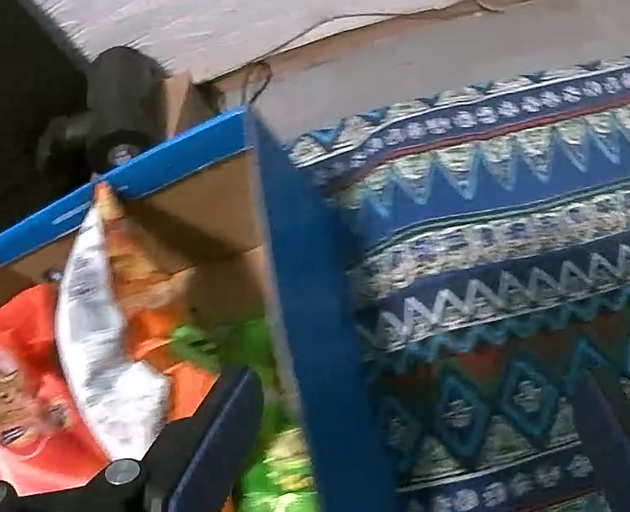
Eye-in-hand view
**depth check: the orange bag seen at [11, 404] vs the silver bag seen at [96, 331], which is farther
[1] the silver bag [2] the orange bag**
2

**The blue-sided cardboard box seen at [328, 388] is how far from the camera?
[1] 18.8 centimetres [2] 8.6 centimetres**
1

**Please tell me whether pixel [596, 230] or pixel [413, 116] is farther from the camera.
[1] pixel [413, 116] [2] pixel [596, 230]**
1

**I'm checking: pixel [485, 23] further than 200 centimetres from the camera?
[1] No [2] Yes**
1

